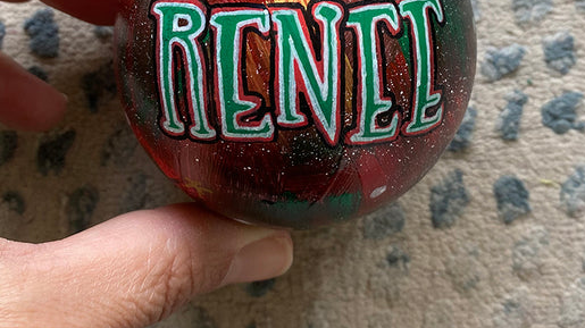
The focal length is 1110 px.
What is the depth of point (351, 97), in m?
0.23
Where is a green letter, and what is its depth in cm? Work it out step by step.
Position in the image: (309, 68)
Edge pixels: (301, 7), (331, 145)
Size in the image = sqrt((331 - 301)^2 + (145 - 7)^2) = 141 px
Physical size: about 2.9 cm
Distance from the camera = focal length * physical size / size in the image = 1110 * 2.9 / 141 = 22.8 cm
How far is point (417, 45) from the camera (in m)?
0.23
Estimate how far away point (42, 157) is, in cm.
31.6
